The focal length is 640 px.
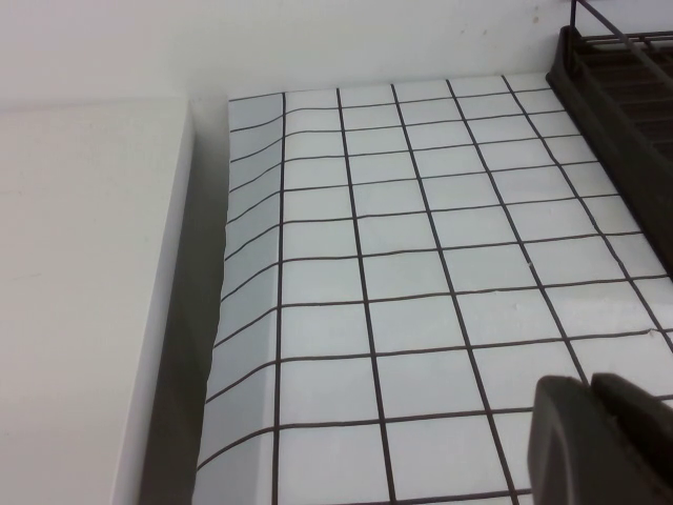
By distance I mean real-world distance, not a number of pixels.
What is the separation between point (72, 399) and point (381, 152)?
0.25 meters

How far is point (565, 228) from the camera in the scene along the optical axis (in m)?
0.36

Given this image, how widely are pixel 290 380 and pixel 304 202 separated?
13.8cm

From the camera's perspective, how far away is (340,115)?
477mm

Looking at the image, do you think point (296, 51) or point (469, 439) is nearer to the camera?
point (469, 439)

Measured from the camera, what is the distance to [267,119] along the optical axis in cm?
48.1

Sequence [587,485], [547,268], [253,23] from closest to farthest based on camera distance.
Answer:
[587,485], [547,268], [253,23]

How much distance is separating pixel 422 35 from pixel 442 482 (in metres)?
0.35

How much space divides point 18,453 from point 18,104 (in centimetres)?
33.1

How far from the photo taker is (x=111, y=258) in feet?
1.18

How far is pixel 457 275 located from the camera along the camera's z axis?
1.103 ft

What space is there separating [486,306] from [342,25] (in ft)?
0.87

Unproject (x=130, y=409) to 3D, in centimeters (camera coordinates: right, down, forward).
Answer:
(-9.1, 6.6, 28.1)

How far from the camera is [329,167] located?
0.42m

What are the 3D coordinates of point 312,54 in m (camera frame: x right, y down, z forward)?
(-0.020, -0.156, 0.491)

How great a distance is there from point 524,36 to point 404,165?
0.548ft

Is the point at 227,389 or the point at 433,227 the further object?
the point at 433,227

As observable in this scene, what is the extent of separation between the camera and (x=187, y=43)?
479mm

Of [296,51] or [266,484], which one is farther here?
[296,51]

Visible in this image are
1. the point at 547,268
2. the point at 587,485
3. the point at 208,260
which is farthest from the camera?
the point at 208,260

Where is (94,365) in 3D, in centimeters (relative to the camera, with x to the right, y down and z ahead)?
(-11.4, 5.0, 30.0)

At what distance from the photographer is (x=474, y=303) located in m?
0.32

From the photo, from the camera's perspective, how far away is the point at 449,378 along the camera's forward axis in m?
0.28
